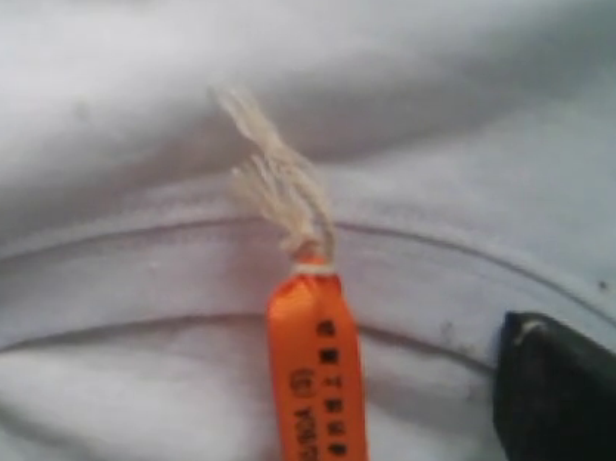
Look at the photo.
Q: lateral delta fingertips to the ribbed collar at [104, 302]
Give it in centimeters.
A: 1.8 cm to the left
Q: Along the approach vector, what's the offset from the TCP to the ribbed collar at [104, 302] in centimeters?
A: 0.6 cm
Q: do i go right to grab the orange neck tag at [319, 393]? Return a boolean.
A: true
